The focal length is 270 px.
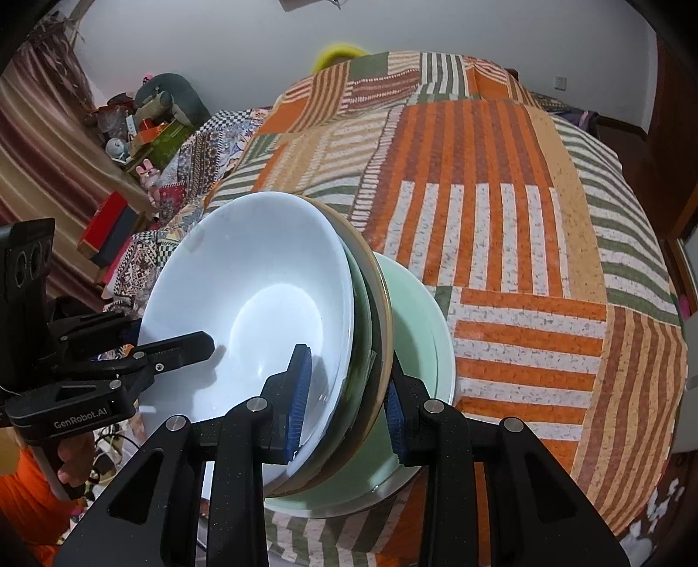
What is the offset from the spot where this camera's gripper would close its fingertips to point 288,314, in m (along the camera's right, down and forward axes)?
(-0.030, -0.023, 0.016)

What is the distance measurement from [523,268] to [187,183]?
1.034 m

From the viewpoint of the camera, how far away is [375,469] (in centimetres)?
12.4

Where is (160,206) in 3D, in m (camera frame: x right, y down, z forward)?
(-0.695, -0.323, 0.836)

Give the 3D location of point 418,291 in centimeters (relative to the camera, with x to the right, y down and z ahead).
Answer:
(5.0, 0.1, 16.8)

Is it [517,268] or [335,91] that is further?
[335,91]

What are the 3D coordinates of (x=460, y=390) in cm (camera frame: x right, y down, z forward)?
(7.6, 6.4, 15.0)

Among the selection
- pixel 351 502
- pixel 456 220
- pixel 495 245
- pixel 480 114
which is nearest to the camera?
pixel 351 502

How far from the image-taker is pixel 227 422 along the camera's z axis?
0.219 ft

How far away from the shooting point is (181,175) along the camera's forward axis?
2.679ft

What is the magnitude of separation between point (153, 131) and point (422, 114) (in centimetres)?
159.2

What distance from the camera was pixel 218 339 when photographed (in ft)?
0.523

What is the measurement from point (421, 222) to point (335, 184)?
109 millimetres

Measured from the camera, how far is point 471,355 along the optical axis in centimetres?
15.6

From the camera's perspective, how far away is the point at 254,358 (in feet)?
0.486

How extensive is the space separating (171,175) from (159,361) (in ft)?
3.299

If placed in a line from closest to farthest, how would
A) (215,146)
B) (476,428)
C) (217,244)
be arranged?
(476,428)
(217,244)
(215,146)

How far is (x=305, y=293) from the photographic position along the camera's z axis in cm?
14.2

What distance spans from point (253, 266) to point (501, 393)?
173mm

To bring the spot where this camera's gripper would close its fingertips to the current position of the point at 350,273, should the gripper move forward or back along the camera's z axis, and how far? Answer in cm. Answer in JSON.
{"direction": "back", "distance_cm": 3.1}

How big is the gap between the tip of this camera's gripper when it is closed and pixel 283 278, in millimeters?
58

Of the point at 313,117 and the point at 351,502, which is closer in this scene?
the point at 351,502

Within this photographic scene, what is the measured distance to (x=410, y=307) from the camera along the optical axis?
6.55 inches

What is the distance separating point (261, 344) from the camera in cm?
14.9

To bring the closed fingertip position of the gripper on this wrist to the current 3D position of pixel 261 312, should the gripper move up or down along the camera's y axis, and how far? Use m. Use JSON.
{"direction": "up", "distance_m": 0.023}

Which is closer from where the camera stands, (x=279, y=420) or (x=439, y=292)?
(x=279, y=420)

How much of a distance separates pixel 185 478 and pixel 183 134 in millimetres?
1811
